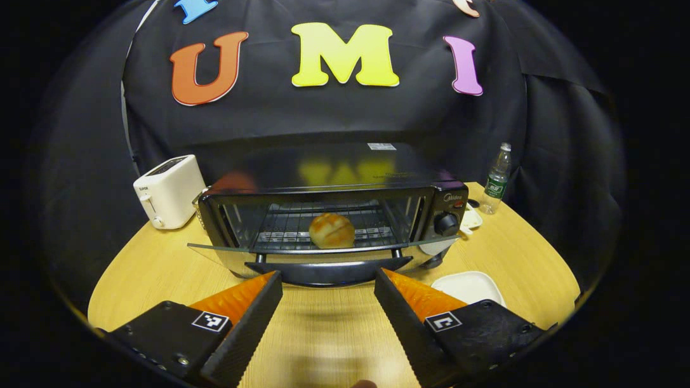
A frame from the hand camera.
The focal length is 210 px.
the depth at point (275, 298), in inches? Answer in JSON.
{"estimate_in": 4.7}
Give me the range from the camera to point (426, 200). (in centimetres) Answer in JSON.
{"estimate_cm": 21.6}
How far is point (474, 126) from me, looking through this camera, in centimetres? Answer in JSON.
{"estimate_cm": 59.3}
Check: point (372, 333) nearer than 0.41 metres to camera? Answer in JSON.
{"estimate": true}
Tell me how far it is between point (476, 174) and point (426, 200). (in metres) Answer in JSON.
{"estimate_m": 0.654}
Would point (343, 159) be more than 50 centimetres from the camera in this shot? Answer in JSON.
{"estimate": false}
